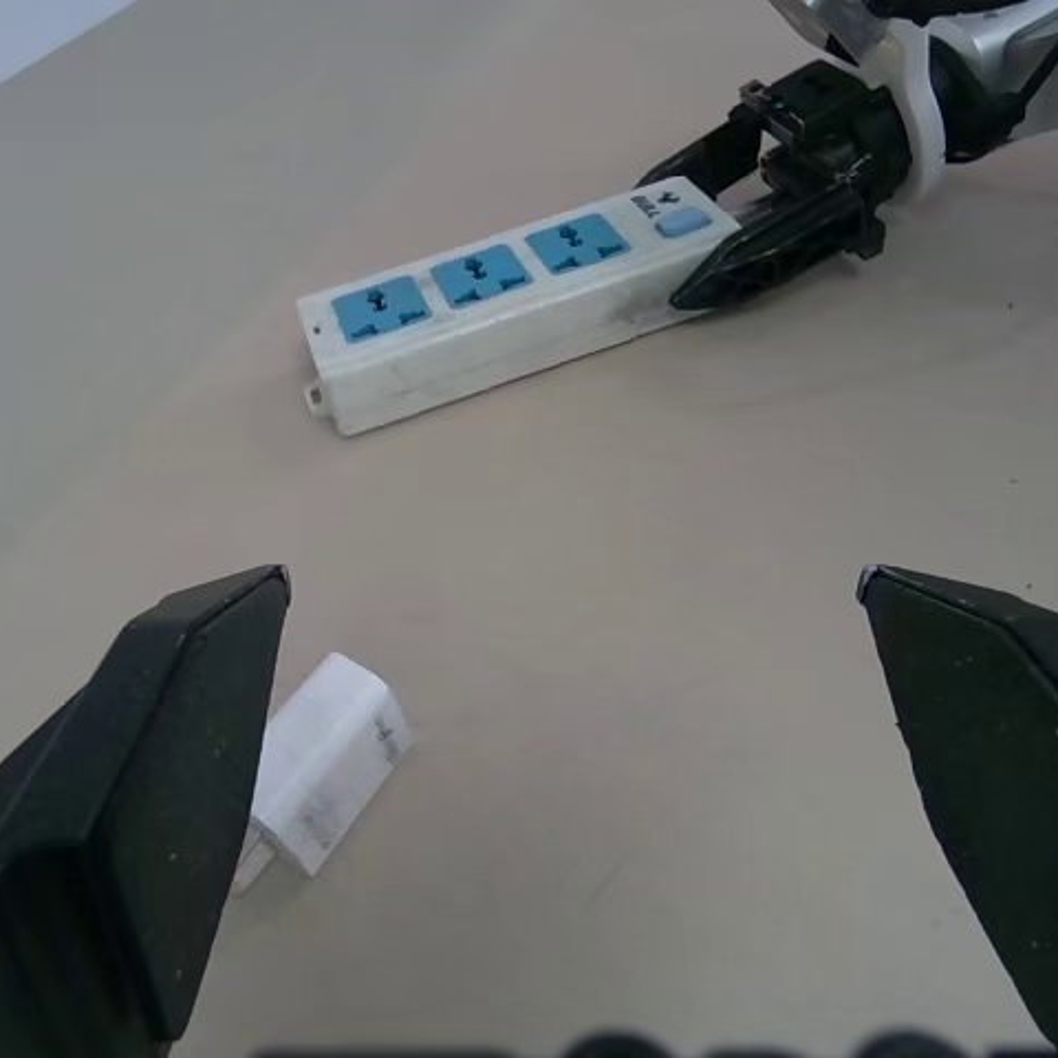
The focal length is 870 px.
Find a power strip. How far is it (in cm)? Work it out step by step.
Location: (408, 340)
Endpoints: (316, 370), (720, 238)
Size in pixels = √((720 − 316)² + (370 − 238)²) = 425 px
True size ≈ 16.2 cm
Depth = focal length × true size ÷ size in pixels = 870 × 16.2 ÷ 425 = 33.2 cm
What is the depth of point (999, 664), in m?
0.075
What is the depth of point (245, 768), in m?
0.088
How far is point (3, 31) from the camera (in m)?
0.612
